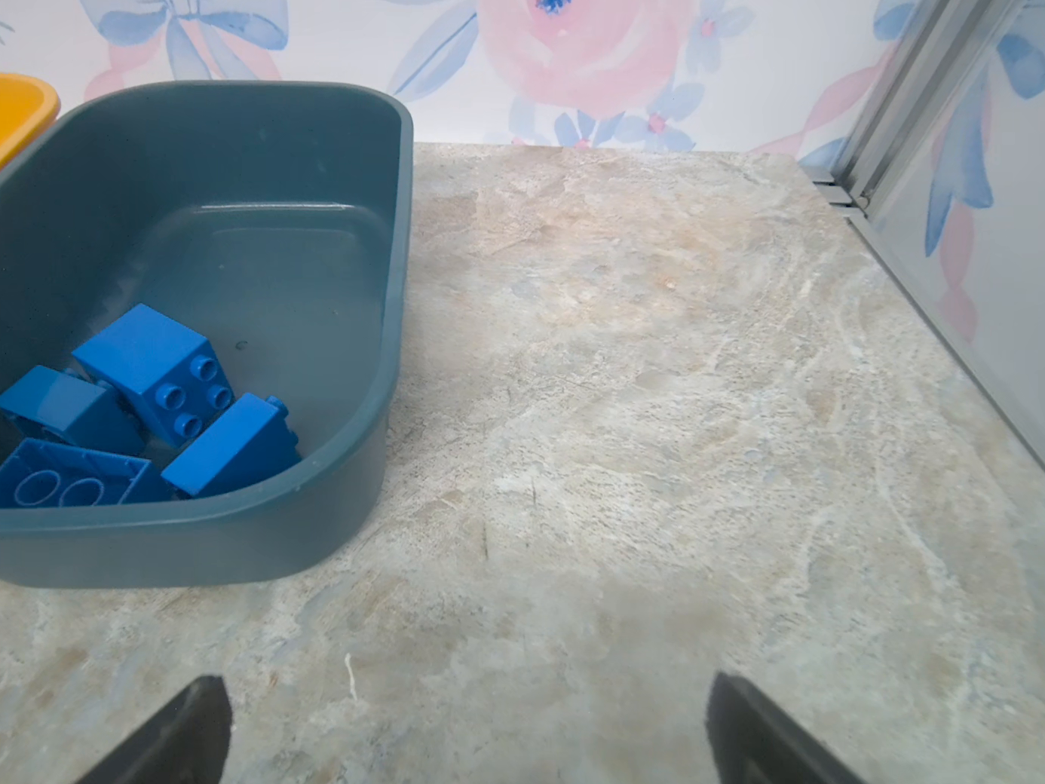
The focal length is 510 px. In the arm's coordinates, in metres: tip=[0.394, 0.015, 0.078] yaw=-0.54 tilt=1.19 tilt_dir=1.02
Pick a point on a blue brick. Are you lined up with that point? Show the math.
Blue brick: pixel (148, 354)
Going straight down, the gripper lands at: (457, 771)
Offset right in the picture ≈ -0.115 m
Offset up in the picture ≈ 0.116 m
Picture right, in the arm's axes = (cos(yaw), sin(yaw)) = (cos(-0.54), sin(-0.54)) = (0.858, -0.514)
Picture up, in the arm's axes = (-sin(yaw), cos(yaw)) = (0.514, 0.858)
Move = offset right × picture right + offset up × picture up = -0.115 × (0.858, -0.514) + 0.116 × (0.514, 0.858) = (-0.039, 0.159) m
New position = tip + move = (0.394, 0.015) + (-0.039, 0.159) = (0.355, 0.174) m
Distance to move = √((-0.039)² + 0.159²) = 0.164 m
Lined up (within 0.02 m)? 0.164 ≥ 0.02, so no
